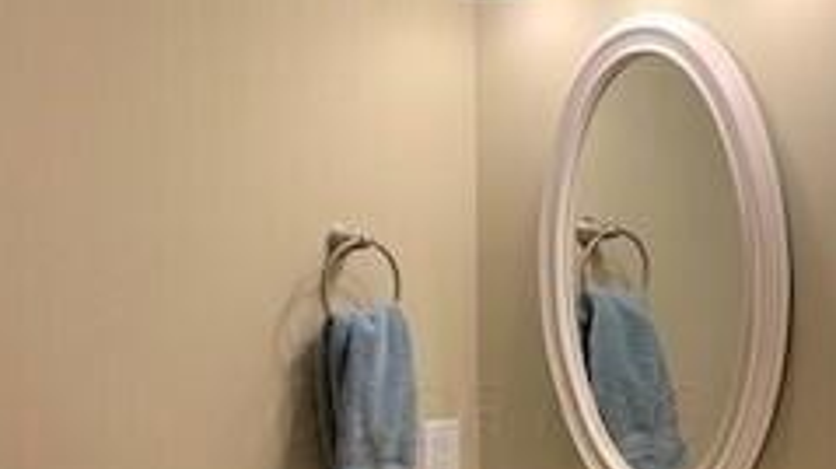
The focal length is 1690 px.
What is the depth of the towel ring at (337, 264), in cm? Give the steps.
Opposite edges: (333, 227), (333, 314)
True size ≈ 13.8 cm
Apparent size = 314 - 227 = 87 px
Distance = focal length * true size / apparent size = 1690 * 13.8 / 87 = 268.1 cm
